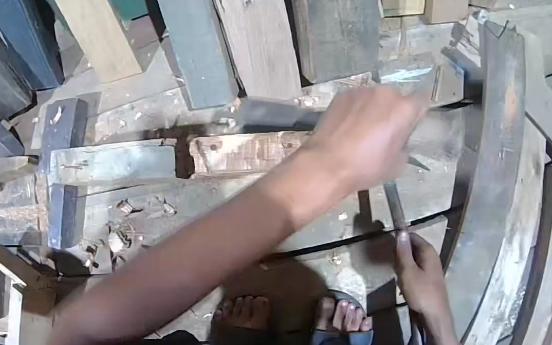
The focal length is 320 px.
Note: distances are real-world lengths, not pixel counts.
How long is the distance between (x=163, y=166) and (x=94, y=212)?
0.842 feet

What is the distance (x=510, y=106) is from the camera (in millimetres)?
471

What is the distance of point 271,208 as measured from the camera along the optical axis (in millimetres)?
245

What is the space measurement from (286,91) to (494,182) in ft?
1.398

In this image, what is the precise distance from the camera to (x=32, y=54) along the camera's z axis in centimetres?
52.6

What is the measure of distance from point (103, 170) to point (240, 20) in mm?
349

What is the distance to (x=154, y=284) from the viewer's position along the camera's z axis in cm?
21.9

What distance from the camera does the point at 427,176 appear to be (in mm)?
548

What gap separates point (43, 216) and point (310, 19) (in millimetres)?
730

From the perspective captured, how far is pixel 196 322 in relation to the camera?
555mm

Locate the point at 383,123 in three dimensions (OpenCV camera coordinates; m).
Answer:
(0.093, -0.040, 0.259)

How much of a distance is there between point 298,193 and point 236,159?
250 mm

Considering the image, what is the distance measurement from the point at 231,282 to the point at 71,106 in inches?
19.76

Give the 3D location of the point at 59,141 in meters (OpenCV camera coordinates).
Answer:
(-0.471, -0.062, 0.574)

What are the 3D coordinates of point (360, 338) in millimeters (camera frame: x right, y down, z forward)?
(162, 294, 494)

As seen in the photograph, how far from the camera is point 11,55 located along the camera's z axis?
0.491m

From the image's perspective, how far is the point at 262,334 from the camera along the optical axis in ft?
1.615

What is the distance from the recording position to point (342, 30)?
18.51 inches
